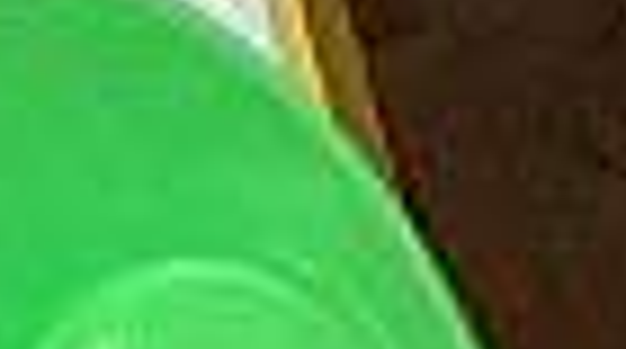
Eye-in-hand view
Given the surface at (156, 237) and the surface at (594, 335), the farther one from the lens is the surface at (594, 335).
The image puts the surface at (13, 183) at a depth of 0.178 m.
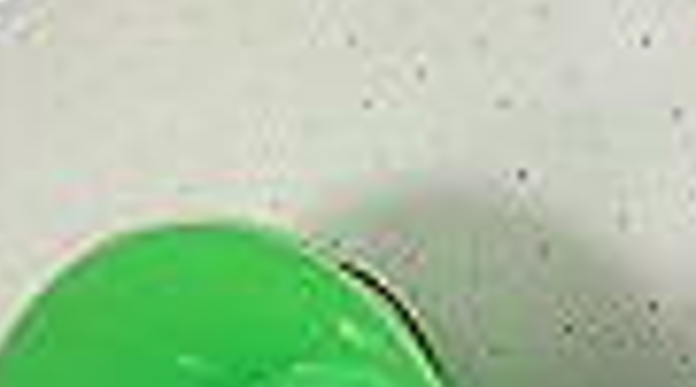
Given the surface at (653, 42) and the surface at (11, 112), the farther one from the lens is the surface at (11, 112).
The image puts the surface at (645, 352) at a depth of 0.183 m.
